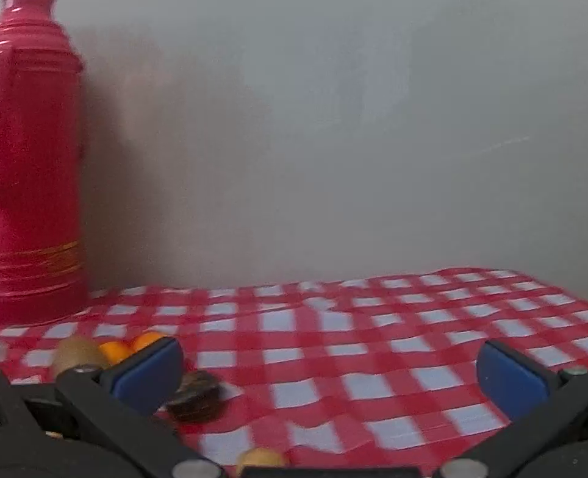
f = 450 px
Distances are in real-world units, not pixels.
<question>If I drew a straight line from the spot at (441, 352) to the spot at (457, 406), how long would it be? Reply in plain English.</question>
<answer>~9.2 centimetres</answer>
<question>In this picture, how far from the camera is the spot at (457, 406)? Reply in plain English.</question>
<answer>28.4 centimetres, roughly.</answer>
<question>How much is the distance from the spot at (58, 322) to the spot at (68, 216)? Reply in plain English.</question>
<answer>roughly 11.5 centimetres</answer>
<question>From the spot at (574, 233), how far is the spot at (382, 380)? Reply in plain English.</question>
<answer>52.8 centimetres</answer>
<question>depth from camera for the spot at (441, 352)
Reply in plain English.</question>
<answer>Roughly 37.3 centimetres.</answer>
